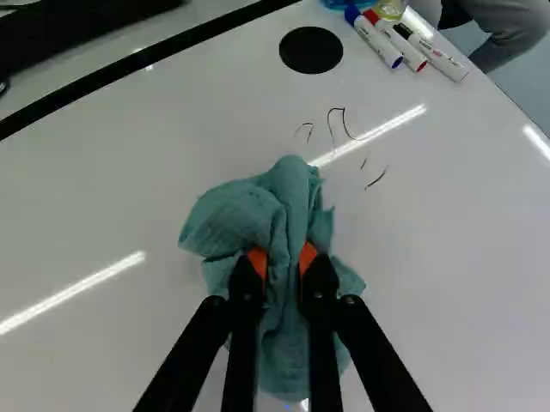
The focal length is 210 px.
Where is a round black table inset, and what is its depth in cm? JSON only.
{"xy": [312, 51], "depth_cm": 28.9}
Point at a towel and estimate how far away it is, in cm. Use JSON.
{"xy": [244, 210], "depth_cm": 12.4}
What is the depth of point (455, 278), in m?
0.209
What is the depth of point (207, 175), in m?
0.241
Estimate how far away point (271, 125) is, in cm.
25.9
